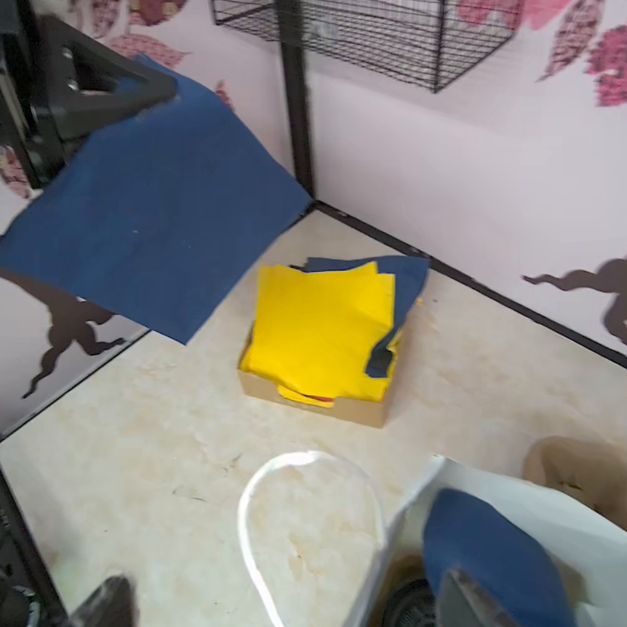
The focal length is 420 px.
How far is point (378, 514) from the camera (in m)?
0.502
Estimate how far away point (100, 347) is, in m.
0.765
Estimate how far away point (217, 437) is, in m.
0.594
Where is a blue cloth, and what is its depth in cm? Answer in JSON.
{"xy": [172, 197], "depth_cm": 29.7}
